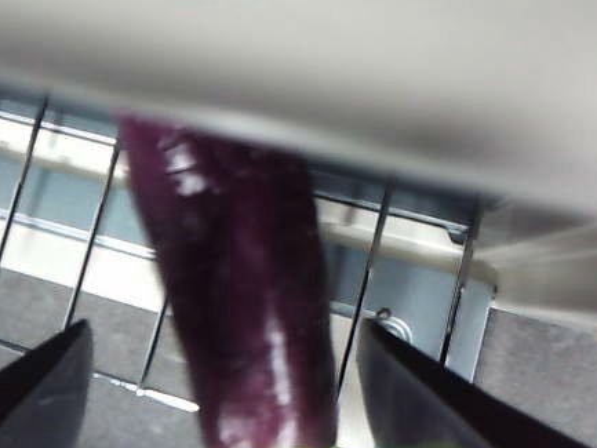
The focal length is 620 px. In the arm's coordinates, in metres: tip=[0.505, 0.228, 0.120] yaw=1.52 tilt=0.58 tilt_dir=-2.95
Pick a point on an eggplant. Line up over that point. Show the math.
Eggplant: pixel (226, 207)
Spot straight below the gripper: (229, 335)
Offset right in the image: about 0.002 m
Offset up in the image: about 0.023 m
Image right, in the arm's axes = (cos(yaw), sin(yaw)) = (cos(1.52), sin(1.52)) = (0.051, 0.999)
Image up, in the arm's axes = (-sin(yaw), cos(yaw)) = (-0.999, 0.051)
Move = offset right * image right + offset up * image up = 0.002 * (0.051, 0.999) + 0.023 * (-0.999, 0.051) = (-0.023, 0.003) m
New position = tip + move = (0.505, 0.228) + (-0.023, 0.003) = (0.482, 0.231) m
Length of the move = sqrt((-0.023)^2 + 0.003^2) = 0.023 m
Lined up before moving (within 0.02 m)? 0.023 >= 0.02, so no
